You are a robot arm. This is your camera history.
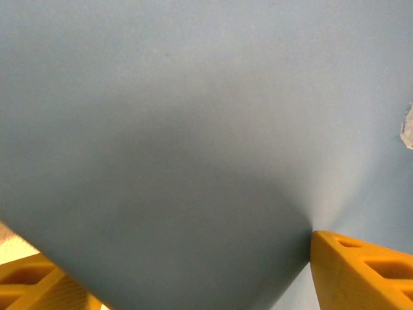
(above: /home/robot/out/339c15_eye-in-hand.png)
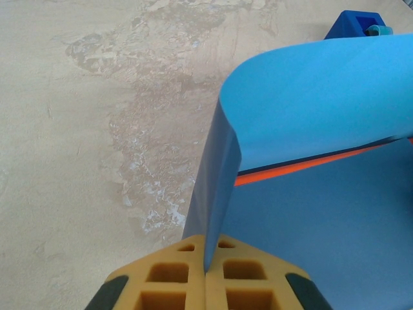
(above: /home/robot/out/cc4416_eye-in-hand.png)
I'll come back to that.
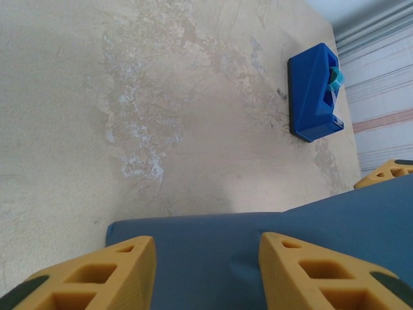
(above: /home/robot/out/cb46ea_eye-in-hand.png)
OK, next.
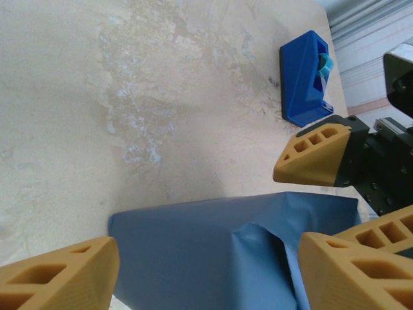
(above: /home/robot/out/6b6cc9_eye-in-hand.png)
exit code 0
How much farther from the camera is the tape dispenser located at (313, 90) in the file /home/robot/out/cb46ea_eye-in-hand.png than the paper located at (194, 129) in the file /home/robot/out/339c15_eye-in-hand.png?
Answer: 33.7 cm.
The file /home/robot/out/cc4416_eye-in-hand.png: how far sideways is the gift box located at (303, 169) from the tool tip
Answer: Right 5.3 cm.
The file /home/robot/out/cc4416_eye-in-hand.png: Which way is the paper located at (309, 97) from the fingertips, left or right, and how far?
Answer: Right 4.6 cm.
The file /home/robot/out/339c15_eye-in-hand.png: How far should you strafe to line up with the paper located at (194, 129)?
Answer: Left 0.3 cm.
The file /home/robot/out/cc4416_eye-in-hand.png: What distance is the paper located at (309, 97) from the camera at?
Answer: 11.2 cm.
